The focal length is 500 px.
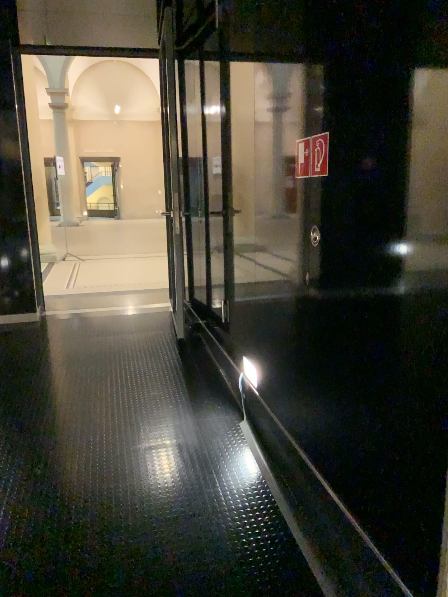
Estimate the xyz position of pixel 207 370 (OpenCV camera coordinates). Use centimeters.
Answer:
(-12, 60, 377)

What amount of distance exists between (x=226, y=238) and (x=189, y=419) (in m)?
1.63

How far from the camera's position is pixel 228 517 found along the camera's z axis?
2178 millimetres

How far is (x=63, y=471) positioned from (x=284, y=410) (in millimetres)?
1157

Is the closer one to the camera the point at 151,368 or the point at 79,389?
the point at 79,389

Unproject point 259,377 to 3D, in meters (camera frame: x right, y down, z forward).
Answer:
(0.21, 0.50, 2.89)

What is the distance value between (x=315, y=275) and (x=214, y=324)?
2372 mm

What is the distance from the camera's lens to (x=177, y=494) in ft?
7.65

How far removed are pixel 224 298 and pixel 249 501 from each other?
2.14m

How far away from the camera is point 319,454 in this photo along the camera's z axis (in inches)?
81.7

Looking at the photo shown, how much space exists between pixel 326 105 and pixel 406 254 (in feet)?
2.21

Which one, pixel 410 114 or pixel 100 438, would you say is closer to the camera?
pixel 410 114

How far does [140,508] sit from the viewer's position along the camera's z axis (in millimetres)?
2240

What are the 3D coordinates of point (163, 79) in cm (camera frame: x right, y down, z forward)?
(-47, -168, 393)

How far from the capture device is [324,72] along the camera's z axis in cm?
172

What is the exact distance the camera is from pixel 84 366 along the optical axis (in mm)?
3820

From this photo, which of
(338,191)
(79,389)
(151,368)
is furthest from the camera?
(151,368)

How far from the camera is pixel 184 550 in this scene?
2.00 metres

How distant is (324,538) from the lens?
1984 millimetres

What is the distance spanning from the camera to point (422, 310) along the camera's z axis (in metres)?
1.31

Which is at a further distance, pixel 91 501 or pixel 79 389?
pixel 79 389

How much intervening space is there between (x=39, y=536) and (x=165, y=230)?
3018mm

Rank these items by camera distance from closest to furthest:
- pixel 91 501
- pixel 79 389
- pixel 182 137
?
pixel 91 501, pixel 79 389, pixel 182 137
